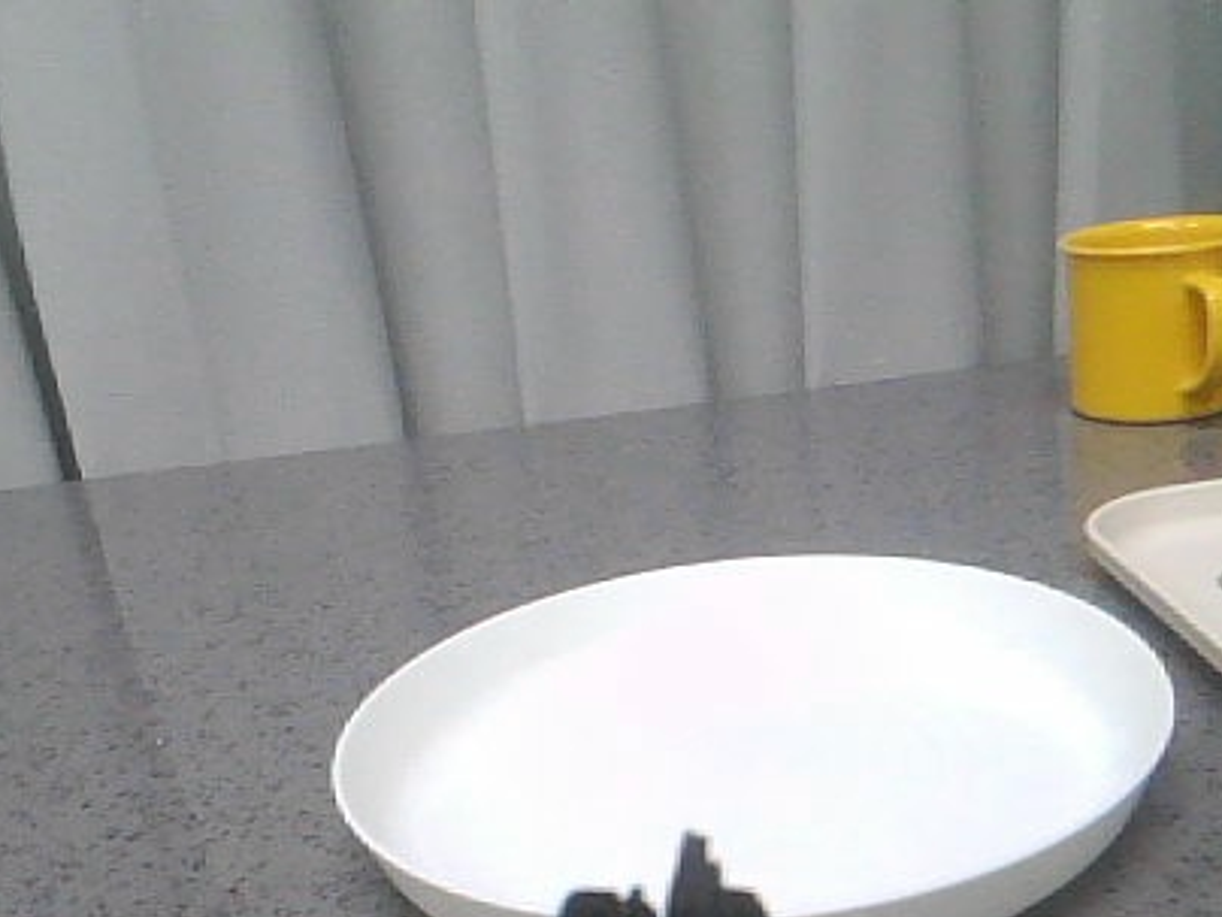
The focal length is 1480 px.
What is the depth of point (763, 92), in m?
0.679
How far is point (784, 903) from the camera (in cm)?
29.2
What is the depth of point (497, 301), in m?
0.700
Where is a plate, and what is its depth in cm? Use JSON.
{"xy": [902, 742], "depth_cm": 35.5}
